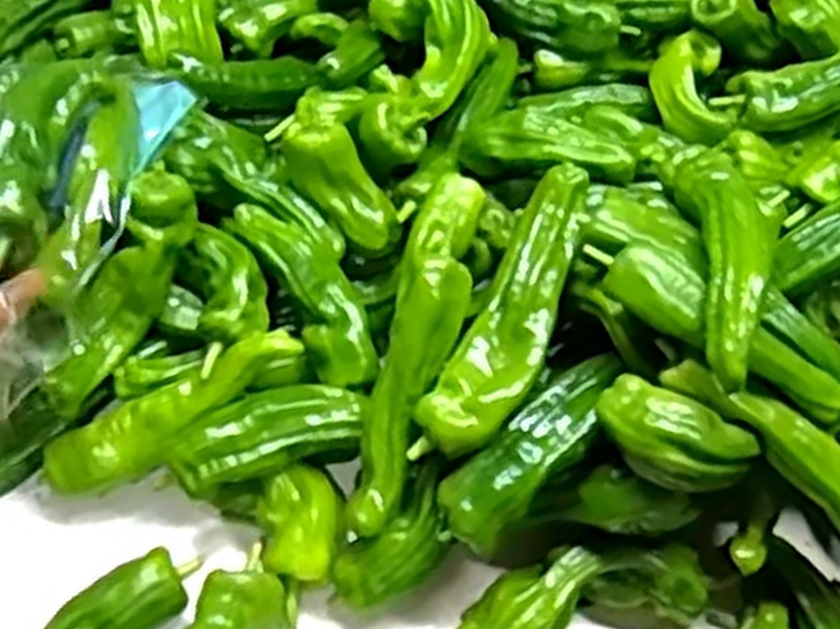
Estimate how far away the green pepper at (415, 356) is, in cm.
55.4
